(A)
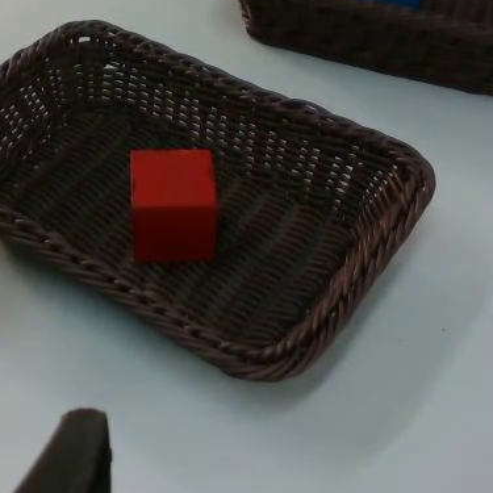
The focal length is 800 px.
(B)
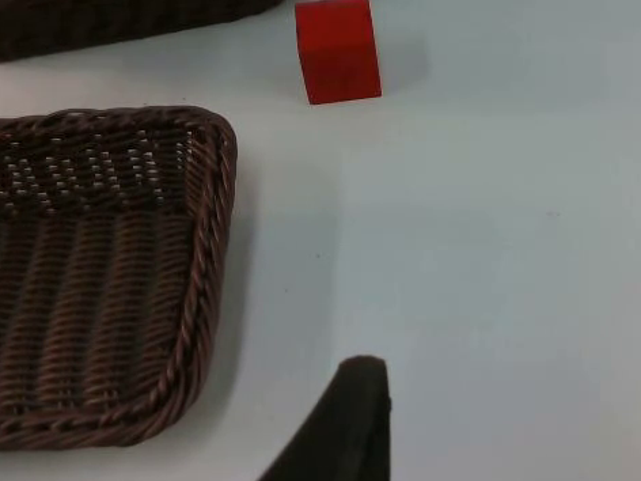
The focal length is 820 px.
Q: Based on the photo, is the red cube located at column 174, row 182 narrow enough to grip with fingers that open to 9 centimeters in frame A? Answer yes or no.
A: Yes
